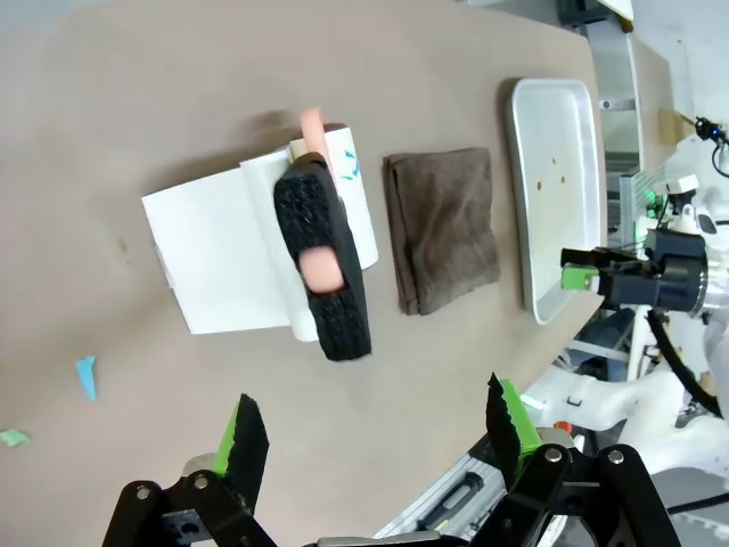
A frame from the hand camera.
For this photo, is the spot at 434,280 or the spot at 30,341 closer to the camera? the spot at 30,341
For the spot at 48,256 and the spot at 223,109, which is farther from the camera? the spot at 223,109
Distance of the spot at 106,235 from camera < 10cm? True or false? false
